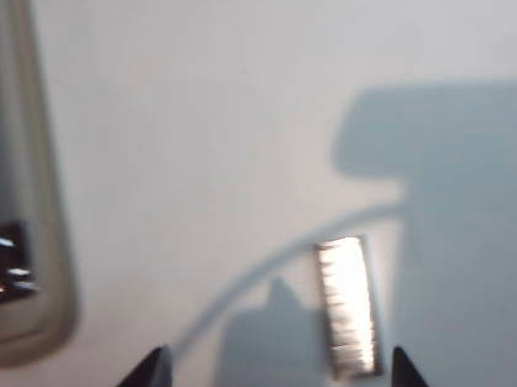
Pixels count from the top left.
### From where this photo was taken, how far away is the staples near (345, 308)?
about 14.4 cm

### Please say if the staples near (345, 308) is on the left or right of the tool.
right

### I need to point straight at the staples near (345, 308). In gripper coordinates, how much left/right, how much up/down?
1.2 cm to the right, then 3.0 cm down

